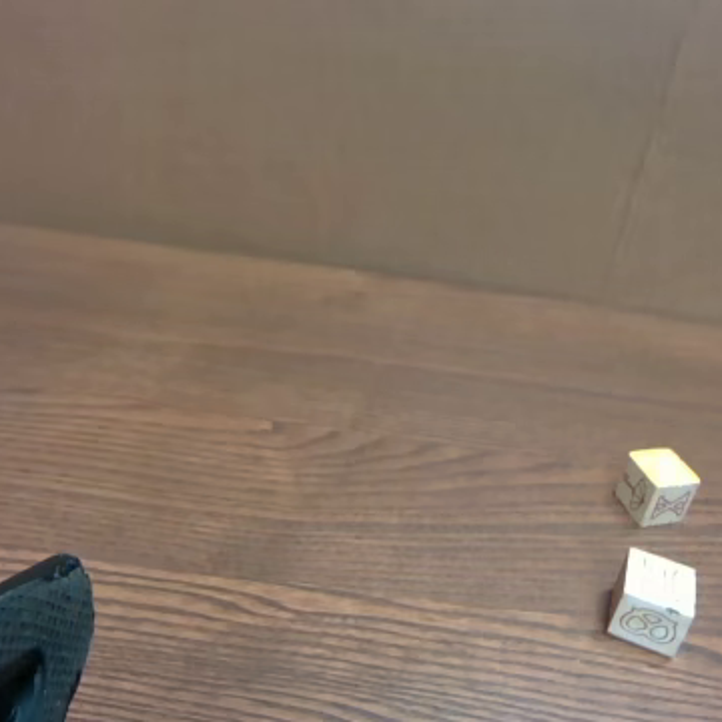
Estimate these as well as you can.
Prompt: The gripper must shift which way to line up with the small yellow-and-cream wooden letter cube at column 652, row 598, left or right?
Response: right

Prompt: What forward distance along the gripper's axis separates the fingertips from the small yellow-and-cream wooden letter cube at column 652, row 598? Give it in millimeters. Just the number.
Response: 136

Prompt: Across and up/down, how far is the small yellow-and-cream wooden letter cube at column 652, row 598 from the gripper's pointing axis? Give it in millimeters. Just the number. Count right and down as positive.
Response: [100, 143]

